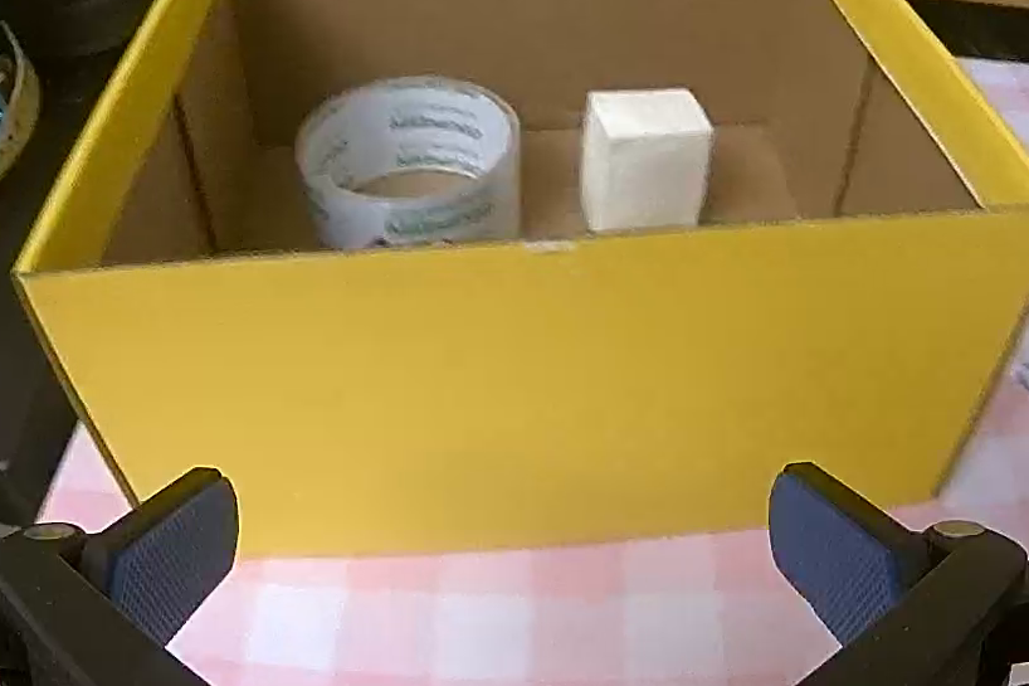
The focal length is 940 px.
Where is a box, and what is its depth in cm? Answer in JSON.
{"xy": [556, 384], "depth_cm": 21.4}
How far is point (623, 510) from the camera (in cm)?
25.2
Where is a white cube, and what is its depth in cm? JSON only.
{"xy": [647, 146], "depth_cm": 33.0}
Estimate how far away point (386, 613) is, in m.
0.249
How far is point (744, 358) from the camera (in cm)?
21.3
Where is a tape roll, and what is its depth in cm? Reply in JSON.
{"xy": [410, 129], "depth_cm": 38.2}
